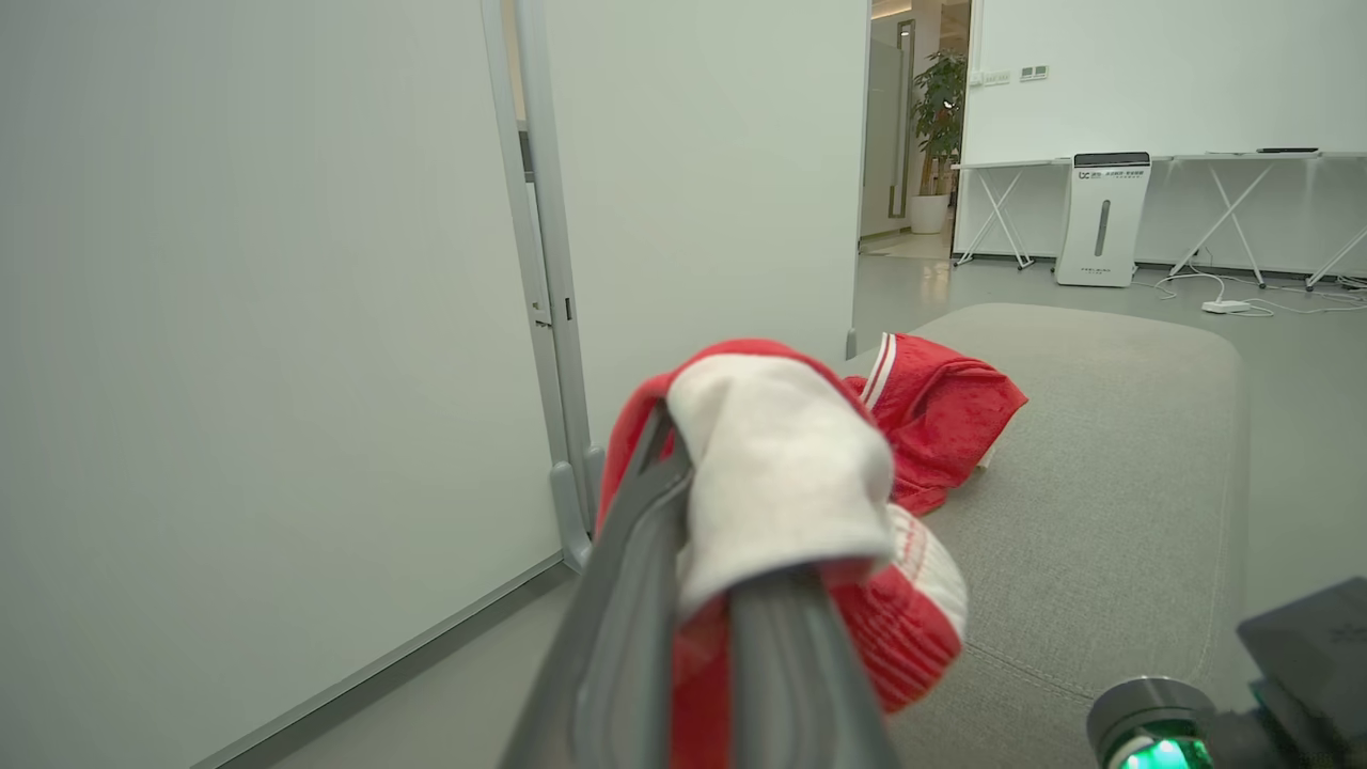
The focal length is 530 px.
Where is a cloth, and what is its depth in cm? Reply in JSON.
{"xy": [942, 402], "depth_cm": 47.5}
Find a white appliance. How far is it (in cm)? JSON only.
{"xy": [1108, 179], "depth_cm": 281.3}
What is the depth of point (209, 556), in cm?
53.4
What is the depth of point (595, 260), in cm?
83.0
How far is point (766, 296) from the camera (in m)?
1.181
